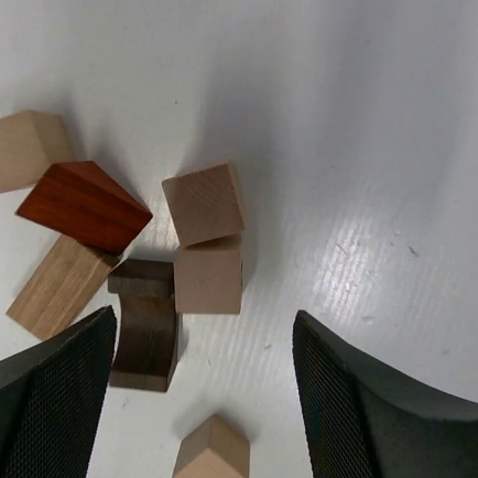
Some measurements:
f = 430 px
Please check if the fingers are aligned to the reddish-brown wedge within 2.6 cm. Return a boolean. false
left shift needed to align gripper with the dark brown arch block? Return a boolean. true
How far are the tips of the gripper jaws from the lone tan cube (centimetres)? 10.8 cm
What distance lies between the tan plank and the tips of the gripper (centimetres)? 10.2 cm
How far to go forward till I'm level with the dark brown arch block (centimetres)? 3.7 cm
